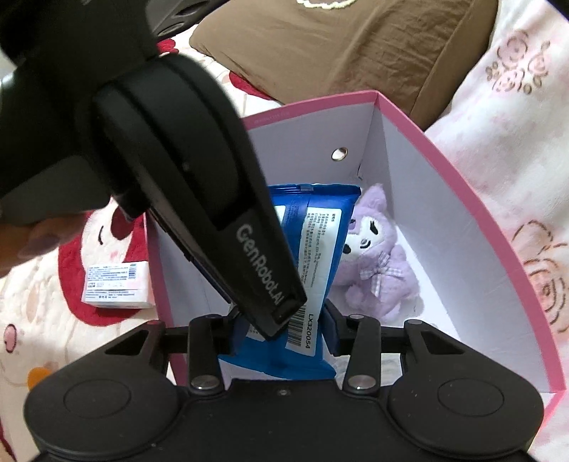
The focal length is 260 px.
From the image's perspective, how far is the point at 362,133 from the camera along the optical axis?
0.786 ft

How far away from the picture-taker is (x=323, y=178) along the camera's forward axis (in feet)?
0.923

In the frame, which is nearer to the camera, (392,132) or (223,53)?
(392,132)

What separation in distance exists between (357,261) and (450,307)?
0.113 m

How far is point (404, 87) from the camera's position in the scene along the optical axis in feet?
0.716

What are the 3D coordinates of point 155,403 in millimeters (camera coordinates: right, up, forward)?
(-28, -34, 46)

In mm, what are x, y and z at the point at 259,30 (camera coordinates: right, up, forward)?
(-39, 361, 331)

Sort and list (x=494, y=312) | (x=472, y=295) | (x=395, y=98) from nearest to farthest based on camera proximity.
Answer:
(x=494, y=312), (x=472, y=295), (x=395, y=98)

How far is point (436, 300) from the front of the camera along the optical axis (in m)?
0.224

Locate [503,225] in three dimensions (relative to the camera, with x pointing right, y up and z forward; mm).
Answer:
(180, 17, 160)

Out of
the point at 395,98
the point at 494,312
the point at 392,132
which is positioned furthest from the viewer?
the point at 395,98

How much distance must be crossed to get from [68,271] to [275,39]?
1.408 ft

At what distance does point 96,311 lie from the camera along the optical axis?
22.6 centimetres

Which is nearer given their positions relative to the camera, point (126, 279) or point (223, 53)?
point (126, 279)

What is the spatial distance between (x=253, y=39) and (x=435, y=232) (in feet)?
1.332

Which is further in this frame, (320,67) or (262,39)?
(262,39)

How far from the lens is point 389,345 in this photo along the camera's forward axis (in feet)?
0.282

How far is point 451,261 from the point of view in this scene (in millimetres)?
199

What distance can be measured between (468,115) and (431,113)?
0.067m

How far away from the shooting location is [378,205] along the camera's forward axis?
0.749ft

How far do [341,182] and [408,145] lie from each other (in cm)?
10.6

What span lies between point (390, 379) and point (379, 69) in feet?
0.965

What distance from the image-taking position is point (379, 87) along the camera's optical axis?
22.9 cm
